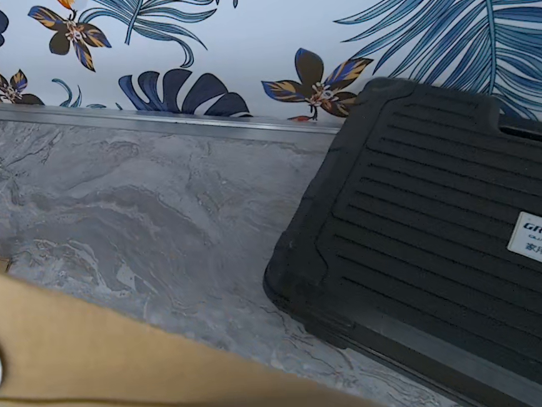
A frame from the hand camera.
Q1. If you stretched a string from the spot at (159, 343) straight to the spot at (97, 148), how long would it be?
A: 590 mm
B: 2817 mm
C: 6155 mm
D: 1290 mm
A1. A

Q2. Which one is closer to the lens, the spot at (475, 108) or the spot at (159, 343), in this image?
A: the spot at (475, 108)
B: the spot at (159, 343)
A2. B

Q3. What's the camera depth reading for the spot at (45, 22)?
A: 53 mm
B: 256 mm
C: 562 mm
D: 116 mm
A3. C

Q4. Of the spot at (97, 148) and the spot at (480, 212), which one is farther from the camera?
A: the spot at (480, 212)
B: the spot at (97, 148)
A4. B

Q5. The spot at (437, 223) is how far from the spot at (475, 108)?
A: 287 mm
B: 138 mm
C: 32 mm
D: 66 mm
A5. B

Q6. Which is closest to the camera between the spot at (437, 223) and the spot at (419, 349)?
A: the spot at (419, 349)
B: the spot at (437, 223)
A6. A

